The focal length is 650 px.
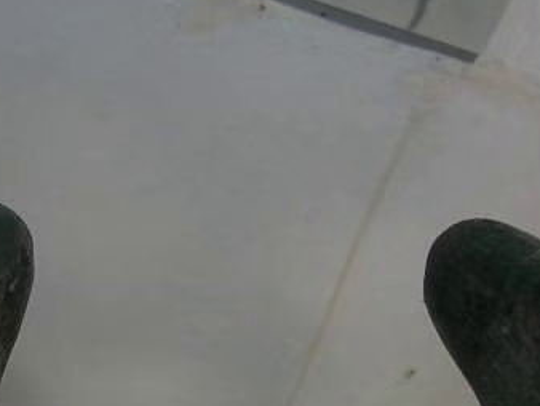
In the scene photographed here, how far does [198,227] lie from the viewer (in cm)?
59.5

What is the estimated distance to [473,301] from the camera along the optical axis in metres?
0.097

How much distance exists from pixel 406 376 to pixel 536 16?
410mm

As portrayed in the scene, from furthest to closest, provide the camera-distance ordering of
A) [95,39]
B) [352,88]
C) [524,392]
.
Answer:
[352,88] → [95,39] → [524,392]

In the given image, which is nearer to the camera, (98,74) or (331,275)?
(98,74)

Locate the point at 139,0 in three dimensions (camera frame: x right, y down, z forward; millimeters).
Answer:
(-99, -154, 486)

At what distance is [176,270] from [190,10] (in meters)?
0.242

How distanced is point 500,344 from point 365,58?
49.6cm

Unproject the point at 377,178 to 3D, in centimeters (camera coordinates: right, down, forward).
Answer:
(10.0, -2.4, 62.8)

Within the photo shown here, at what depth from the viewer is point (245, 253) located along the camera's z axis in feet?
2.049

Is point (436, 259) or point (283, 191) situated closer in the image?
point (436, 259)

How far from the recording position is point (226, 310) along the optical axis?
652mm

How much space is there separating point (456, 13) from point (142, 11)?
264 millimetres

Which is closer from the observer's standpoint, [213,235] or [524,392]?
[524,392]

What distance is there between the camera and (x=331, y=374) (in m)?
0.741

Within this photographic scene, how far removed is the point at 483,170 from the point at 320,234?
0.170 metres

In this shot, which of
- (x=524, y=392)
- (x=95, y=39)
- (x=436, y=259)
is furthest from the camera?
(x=95, y=39)

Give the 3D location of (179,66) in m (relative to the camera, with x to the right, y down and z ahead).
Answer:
(-0.072, -0.110, 0.519)

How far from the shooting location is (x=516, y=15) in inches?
23.13

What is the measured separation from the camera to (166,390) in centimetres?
68.3

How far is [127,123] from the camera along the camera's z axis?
0.529m

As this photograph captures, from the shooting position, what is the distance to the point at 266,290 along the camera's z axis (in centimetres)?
65.4

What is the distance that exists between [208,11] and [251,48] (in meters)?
0.048
